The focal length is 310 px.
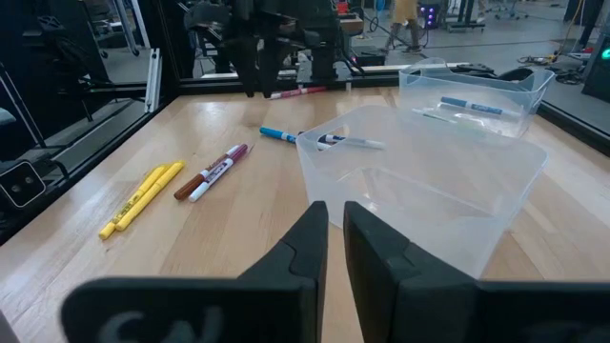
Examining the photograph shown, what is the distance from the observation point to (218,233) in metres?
0.318

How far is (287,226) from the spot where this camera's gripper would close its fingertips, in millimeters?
219

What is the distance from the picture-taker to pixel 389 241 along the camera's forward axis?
0.074 m

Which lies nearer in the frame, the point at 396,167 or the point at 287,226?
the point at 287,226

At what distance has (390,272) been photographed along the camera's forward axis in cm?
6.1

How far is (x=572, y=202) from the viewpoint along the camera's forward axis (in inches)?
12.93

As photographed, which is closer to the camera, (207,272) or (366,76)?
(207,272)

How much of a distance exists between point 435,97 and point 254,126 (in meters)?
0.316

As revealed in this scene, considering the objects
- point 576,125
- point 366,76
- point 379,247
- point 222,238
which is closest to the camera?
point 379,247

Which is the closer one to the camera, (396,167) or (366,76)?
(396,167)

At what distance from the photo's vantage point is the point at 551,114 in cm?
50.9

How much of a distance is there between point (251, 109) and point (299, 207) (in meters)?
0.344

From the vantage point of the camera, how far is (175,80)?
0.731 meters

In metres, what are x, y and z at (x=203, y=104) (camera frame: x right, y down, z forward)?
(-0.222, -0.141, 0.672)

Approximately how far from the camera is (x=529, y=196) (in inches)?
13.48

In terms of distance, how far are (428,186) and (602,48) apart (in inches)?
149.03

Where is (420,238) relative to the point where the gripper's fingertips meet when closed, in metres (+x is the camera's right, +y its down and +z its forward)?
(0.087, 0.041, 0.146)

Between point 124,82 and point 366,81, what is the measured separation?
2.076 feet

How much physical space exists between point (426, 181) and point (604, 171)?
0.727 feet

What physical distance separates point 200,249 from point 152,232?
6.4cm

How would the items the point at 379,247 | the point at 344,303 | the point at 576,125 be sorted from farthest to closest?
the point at 576,125 > the point at 344,303 > the point at 379,247

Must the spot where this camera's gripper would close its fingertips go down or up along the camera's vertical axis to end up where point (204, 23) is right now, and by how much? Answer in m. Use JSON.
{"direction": "up", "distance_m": 0.182}

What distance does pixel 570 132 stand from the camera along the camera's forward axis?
468 millimetres

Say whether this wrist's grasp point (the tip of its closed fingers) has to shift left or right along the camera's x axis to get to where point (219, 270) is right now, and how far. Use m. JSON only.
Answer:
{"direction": "left", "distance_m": 0.087}

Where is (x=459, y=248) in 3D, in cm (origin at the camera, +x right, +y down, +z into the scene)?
(12.4, 6.4, 24.1)

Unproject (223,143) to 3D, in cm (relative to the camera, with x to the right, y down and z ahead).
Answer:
(-13.3, -4.1, 50.1)

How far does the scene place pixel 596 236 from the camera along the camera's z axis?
286 mm
